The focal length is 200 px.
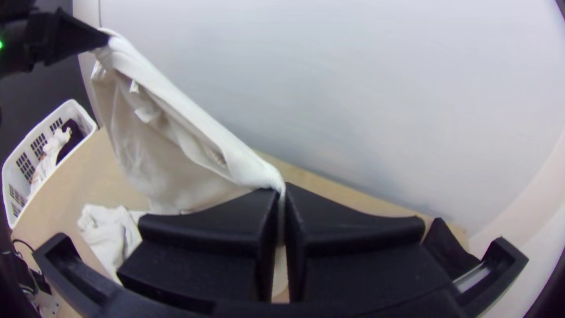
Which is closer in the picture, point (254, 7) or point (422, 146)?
point (254, 7)

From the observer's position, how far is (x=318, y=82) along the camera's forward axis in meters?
0.413

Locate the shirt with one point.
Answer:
(195, 130)

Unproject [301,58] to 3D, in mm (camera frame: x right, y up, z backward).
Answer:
(37, 158, -396)

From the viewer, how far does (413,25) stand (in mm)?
275

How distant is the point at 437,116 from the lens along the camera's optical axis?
0.352 m

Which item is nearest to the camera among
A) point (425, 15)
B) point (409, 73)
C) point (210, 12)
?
point (425, 15)

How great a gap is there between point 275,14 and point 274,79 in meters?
0.148

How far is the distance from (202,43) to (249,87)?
17.0cm

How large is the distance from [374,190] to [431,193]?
0.619 ft

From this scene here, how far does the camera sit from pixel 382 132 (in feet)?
1.391

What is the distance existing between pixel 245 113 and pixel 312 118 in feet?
0.576

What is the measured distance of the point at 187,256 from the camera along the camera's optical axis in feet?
0.118

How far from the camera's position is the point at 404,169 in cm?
45.4

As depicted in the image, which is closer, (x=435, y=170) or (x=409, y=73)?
(x=409, y=73)

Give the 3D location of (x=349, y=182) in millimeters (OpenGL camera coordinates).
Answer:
(184, -133, -531)

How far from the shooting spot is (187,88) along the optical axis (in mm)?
535

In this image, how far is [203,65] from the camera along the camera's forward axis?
0.479 metres
